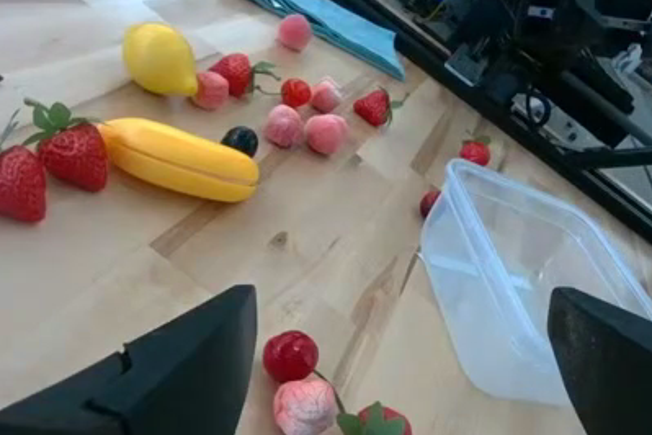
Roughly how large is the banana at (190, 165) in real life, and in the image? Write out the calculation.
Actual size ≈ 10.3 cm
Edge pixels: (101, 133), (255, 188)
Size in pixels = √((255 − 101)² + (188 − 133)²) = 164 px
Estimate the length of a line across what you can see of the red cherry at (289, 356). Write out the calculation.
Actual size ≈ 2.9 cm
Edge pixels: (263, 356), (317, 356)
Size in pixels = 317 − 263 = 54 px
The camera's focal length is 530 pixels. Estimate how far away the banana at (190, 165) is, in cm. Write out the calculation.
Depth = focal length × actual size ÷ size in pixels = 530 × 10.3 ÷ 164 = 33.3 cm
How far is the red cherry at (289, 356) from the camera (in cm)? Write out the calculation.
Depth = focal length × actual size ÷ size in pixels = 530 × 2.9 ÷ 54 = 28.5 cm
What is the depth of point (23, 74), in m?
0.37
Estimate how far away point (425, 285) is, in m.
0.44
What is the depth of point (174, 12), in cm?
55.8
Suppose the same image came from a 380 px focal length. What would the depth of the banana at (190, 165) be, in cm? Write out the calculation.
Depth = focal length × actual size ÷ size in pixels = 380 × 10.3 ÷ 164 = 23.9 cm
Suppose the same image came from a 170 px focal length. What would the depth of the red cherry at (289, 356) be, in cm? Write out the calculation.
Depth = focal length × actual size ÷ size in pixels = 170 × 2.9 ÷ 54 = 9.1 cm
